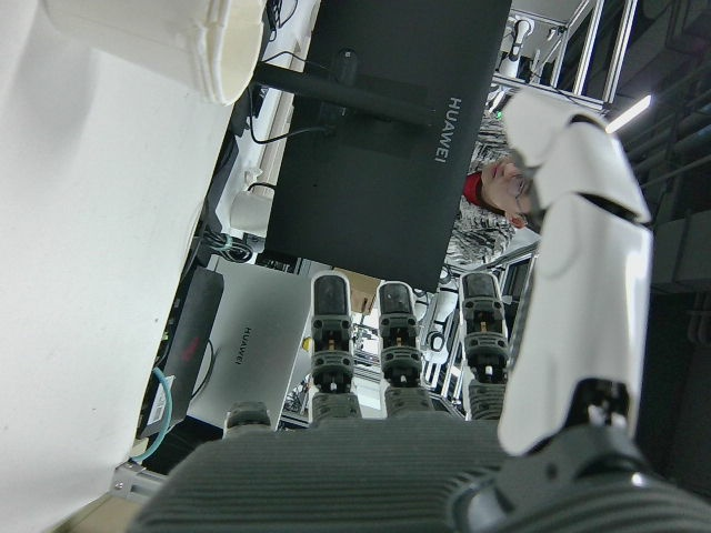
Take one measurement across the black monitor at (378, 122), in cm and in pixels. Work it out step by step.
Actual size ≈ 31.6 cm
Edge pixels: (294, 101), (473, 147)
Size in the image = √((473 − 294)² + (147 − 101)²) = 185 px
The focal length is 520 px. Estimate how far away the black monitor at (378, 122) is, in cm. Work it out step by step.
Distance from the camera = focal length × actual size ÷ size in the image = 520 × 31.6 ÷ 185 = 88.8 cm
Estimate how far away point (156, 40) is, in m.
0.312
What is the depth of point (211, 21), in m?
0.299
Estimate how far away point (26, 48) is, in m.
0.314
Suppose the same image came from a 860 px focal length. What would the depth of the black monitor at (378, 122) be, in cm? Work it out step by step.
Distance from the camera = focal length × actual size ÷ size in the image = 860 × 31.6 ÷ 185 = 146.9 cm
